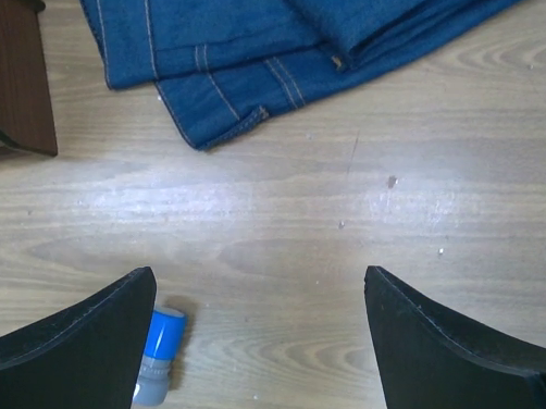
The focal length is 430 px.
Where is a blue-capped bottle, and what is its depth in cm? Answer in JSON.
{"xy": [169, 322], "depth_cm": 29.7}
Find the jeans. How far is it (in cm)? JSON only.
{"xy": [242, 39], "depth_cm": 30.5}
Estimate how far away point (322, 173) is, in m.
0.310
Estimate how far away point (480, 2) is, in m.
0.279
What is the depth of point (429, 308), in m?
0.103
